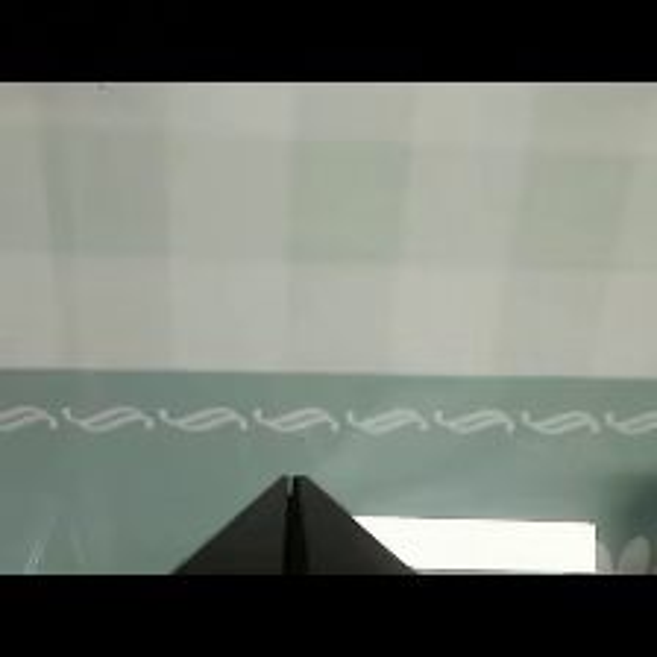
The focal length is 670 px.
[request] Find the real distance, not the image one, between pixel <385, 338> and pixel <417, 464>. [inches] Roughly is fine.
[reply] 2in
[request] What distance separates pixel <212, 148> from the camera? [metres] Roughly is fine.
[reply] 0.23m
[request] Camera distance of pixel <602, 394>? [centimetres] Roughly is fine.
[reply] 28cm
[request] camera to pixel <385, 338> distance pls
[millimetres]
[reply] 261mm
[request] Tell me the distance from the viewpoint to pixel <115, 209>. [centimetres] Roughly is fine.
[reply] 23cm
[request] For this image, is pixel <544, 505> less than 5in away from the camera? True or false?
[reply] false
